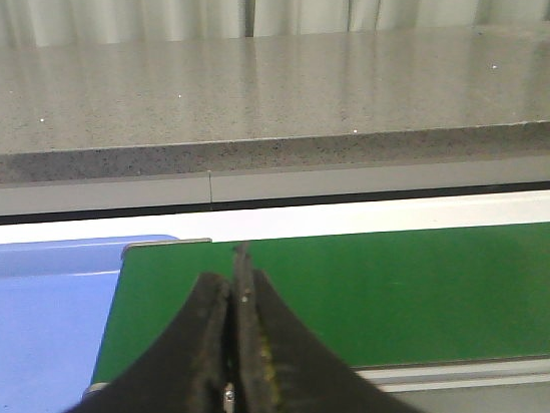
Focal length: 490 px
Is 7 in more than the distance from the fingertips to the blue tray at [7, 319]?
Nope.

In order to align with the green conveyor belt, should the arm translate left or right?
Right.

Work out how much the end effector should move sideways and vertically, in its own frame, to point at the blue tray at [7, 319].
7.8 in to the left / 7.7 in down.

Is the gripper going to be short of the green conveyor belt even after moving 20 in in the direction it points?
Nope.

